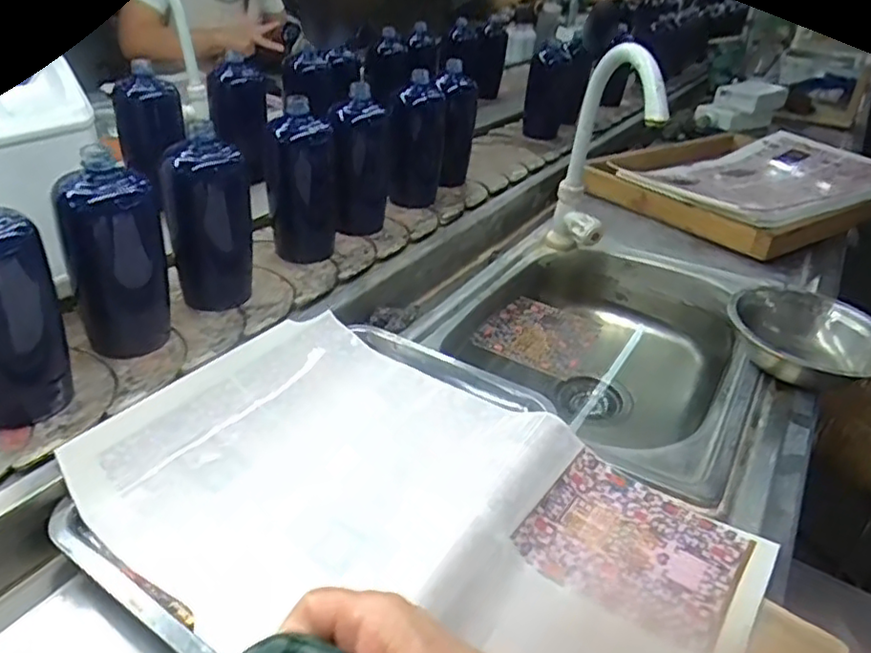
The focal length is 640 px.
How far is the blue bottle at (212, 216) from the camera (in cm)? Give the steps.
Edges: (195, 122), (220, 312)
Real span ~ 20.1 cm
Span in pixels = sqrt((220 - 195)**2 + (312 - 122)**2) = 192 px
Depth = focal length * real span / span in pixels = 640 * 20.1 / 192 = 67.0 cm
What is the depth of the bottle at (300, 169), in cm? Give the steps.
Edges: (295, 95), (305, 264)
Real span ~ 20.9 cm
Span in pixels = sqrt((305 - 295)**2 + (264 - 95)**2) = 169 px
Depth = focal length * real span / span in pixels = 640 * 20.9 / 169 = 79.1 cm
